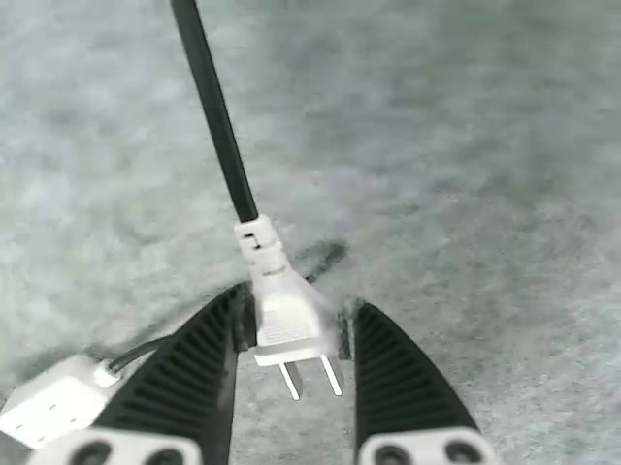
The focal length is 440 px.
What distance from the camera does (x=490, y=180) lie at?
0.536 ft

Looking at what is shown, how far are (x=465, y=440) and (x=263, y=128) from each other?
117 mm

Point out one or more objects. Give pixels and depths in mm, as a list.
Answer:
- white outlet socket (49, 411): 202 mm
- white two-prong plug (283, 314): 115 mm

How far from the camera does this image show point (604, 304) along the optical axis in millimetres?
189

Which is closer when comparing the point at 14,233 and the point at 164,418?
the point at 164,418

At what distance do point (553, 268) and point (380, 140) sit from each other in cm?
9.2

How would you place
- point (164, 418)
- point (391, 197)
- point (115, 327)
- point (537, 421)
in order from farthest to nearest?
1. point (537, 421)
2. point (115, 327)
3. point (391, 197)
4. point (164, 418)

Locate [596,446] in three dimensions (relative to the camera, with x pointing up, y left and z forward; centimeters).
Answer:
(-11.4, -14.8, 23.3)

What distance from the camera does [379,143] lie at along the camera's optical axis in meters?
0.157

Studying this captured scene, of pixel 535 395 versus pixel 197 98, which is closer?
pixel 197 98

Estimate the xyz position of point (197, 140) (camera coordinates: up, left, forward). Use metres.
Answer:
(0.033, 0.044, 0.158)

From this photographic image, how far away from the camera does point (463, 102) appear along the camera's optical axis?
0.150 metres

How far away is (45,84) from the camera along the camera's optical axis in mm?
150

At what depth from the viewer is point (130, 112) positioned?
0.504 ft

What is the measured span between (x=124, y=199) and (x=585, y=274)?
0.188 m

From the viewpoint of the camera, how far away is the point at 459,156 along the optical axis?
0.522 feet

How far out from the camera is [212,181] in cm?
16.6
